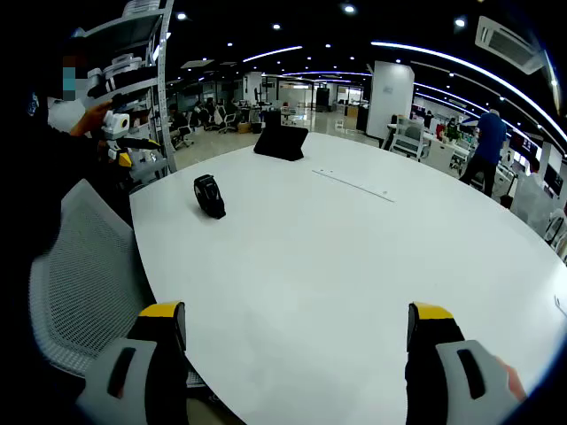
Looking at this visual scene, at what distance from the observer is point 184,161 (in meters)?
2.986

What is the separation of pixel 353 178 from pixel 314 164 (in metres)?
0.170

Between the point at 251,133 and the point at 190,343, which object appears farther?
the point at 251,133

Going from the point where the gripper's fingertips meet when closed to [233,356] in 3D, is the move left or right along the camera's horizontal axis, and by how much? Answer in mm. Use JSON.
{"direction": "left", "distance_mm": 77}

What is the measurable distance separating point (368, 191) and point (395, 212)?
11.8 cm

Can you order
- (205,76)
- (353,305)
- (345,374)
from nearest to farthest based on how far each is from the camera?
(345,374), (353,305), (205,76)

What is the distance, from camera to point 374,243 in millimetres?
358

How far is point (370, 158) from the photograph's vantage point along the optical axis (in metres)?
0.811

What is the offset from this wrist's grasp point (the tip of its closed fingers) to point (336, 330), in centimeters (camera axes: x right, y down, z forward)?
(5.8, 9.3, 9.3)

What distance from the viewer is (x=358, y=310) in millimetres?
242

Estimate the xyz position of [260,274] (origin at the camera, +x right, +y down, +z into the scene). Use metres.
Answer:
(-0.050, 0.093, 0.298)

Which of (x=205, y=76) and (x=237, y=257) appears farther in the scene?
(x=205, y=76)

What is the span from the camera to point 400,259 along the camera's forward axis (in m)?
0.318

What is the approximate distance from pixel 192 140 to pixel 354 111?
16.645 ft

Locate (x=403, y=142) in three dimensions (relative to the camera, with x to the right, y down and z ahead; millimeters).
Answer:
(1768, -1168, 2397)

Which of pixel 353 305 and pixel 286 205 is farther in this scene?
pixel 286 205

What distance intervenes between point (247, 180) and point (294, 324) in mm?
467

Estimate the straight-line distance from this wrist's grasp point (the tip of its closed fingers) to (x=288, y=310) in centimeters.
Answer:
14.0

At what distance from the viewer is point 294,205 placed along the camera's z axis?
1.521 ft

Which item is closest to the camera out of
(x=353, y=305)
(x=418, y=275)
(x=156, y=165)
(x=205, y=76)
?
(x=353, y=305)

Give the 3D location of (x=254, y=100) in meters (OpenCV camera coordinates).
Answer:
(-1.162, -3.802, 5.186)

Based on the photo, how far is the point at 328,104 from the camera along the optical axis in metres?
5.291

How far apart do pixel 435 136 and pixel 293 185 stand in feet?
12.602

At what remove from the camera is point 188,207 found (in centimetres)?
45.7

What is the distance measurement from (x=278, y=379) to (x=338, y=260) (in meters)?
0.222

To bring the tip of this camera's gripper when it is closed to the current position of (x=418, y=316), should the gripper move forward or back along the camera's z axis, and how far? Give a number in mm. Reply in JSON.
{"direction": "back", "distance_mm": 46}

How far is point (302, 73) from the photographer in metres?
5.031
